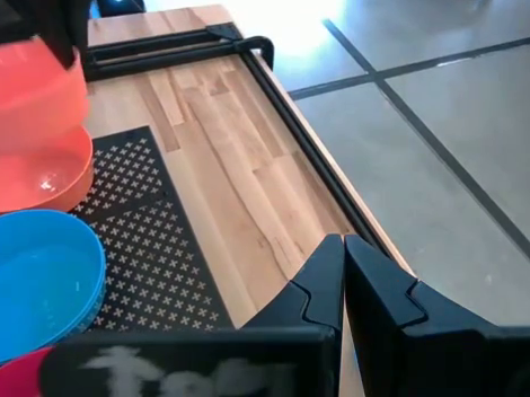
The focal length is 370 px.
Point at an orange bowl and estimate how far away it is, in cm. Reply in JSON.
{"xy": [20, 96], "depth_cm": 30.1}
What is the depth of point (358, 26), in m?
2.496
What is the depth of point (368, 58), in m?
2.287
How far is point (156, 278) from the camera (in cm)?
34.2
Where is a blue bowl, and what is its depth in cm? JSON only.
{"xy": [31, 255], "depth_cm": 31.6}
